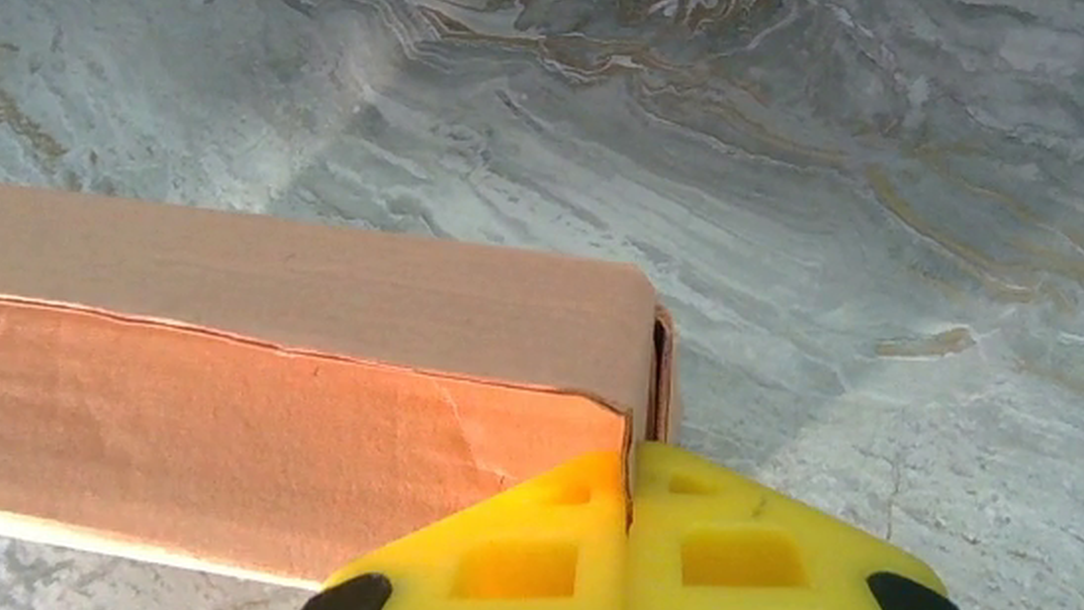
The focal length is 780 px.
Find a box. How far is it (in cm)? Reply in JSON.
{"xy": [236, 395], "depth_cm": 9.9}
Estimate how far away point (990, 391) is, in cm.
19.0
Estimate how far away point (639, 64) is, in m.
0.232
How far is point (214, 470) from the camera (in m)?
0.098
